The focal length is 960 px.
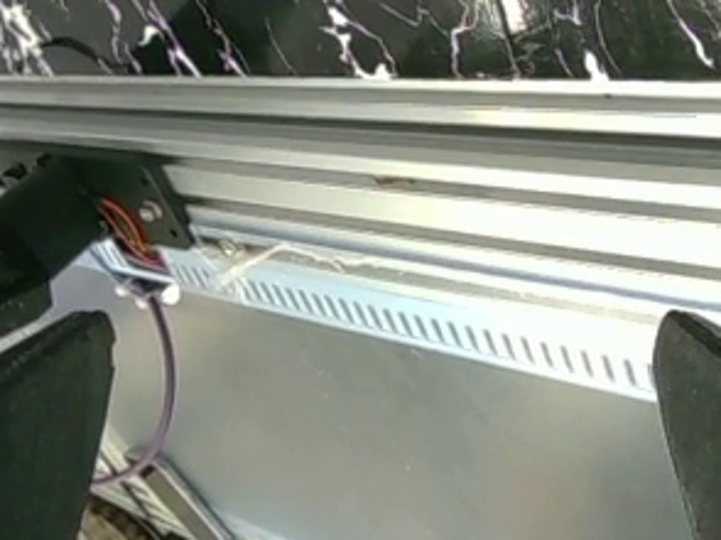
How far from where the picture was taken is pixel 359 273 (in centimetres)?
51.9

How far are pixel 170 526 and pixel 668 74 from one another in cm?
98.4

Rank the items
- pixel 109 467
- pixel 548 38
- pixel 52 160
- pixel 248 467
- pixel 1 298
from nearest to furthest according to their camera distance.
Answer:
pixel 548 38
pixel 1 298
pixel 52 160
pixel 248 467
pixel 109 467

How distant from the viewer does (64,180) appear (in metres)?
0.62

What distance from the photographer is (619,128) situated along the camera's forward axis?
35.0 centimetres

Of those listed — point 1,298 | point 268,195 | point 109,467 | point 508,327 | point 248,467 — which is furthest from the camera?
point 109,467

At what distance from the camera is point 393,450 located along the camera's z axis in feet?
2.13

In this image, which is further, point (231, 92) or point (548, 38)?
point (231, 92)

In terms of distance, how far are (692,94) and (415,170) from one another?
0.478 ft

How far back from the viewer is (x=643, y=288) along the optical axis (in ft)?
1.31

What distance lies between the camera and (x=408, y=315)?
520 millimetres

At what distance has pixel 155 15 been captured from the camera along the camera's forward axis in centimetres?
47.5

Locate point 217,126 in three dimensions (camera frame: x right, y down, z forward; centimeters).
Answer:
(-7.6, -7.7, 51.0)

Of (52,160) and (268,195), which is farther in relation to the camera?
(52,160)

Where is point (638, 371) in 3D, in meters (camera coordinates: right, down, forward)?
(0.127, 0.046, 0.436)

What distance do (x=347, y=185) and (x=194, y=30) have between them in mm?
106

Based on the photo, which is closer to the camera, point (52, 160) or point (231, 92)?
point (231, 92)

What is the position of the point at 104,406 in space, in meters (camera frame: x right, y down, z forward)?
(-0.039, 0.021, 0.150)

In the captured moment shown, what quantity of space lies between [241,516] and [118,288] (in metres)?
0.33

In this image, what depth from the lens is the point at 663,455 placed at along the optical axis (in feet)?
1.55

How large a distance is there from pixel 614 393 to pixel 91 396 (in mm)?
358

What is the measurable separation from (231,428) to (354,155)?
404mm

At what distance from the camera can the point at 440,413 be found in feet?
1.89
